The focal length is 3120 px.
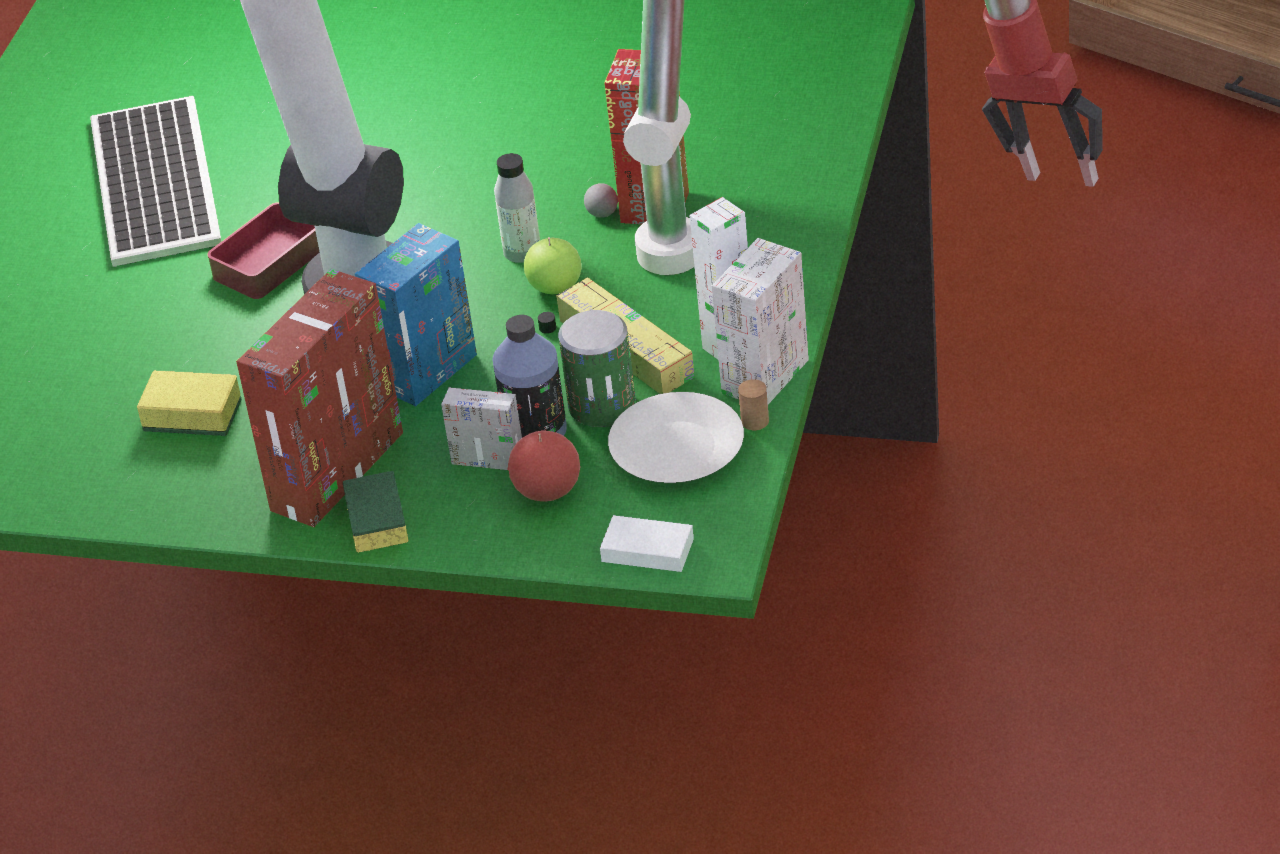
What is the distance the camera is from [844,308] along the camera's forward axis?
433.3 centimetres

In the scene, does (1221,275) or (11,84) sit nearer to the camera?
(11,84)

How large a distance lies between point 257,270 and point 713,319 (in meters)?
0.575

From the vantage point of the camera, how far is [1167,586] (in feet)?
13.803

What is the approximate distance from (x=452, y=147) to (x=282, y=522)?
0.668 m

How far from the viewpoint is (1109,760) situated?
398.3cm

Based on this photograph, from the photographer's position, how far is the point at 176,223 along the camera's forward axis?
3690 millimetres

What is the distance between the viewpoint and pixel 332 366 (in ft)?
10.605

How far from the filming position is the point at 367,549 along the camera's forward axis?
3257 millimetres

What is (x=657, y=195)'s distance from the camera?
350.3cm

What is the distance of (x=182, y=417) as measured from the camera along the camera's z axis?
11.188ft

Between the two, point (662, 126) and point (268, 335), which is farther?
point (662, 126)

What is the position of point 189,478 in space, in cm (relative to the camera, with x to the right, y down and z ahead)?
(-48.6, 5.6, 337.1)

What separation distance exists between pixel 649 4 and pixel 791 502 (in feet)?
3.999

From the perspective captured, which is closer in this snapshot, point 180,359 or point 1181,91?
point 180,359

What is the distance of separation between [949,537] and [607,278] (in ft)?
3.077

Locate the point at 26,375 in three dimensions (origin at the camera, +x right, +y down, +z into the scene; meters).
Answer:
(-0.693, -0.058, 3.528)
